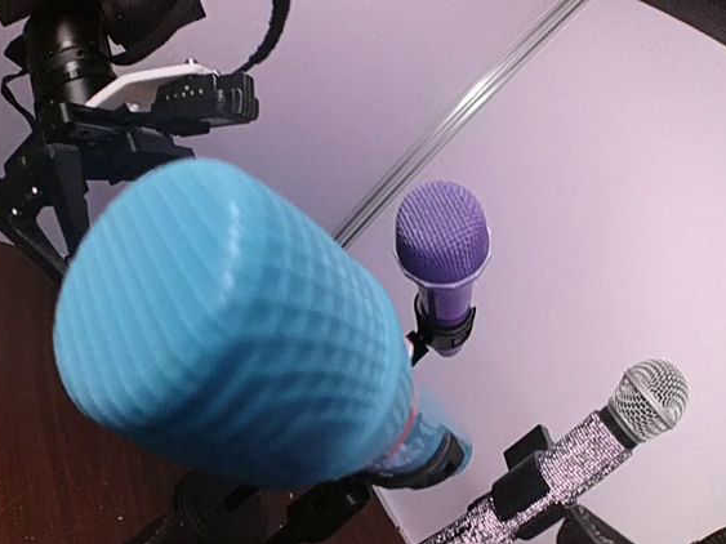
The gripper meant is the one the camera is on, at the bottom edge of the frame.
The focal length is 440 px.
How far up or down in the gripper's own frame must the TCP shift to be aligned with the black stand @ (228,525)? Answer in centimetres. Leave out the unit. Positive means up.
-28.8
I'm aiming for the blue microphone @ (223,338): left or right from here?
left
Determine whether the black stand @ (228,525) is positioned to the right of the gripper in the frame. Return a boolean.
False
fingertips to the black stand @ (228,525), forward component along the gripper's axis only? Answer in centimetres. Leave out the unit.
21.7
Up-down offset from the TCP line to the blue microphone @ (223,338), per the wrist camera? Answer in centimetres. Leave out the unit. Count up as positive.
+6.7
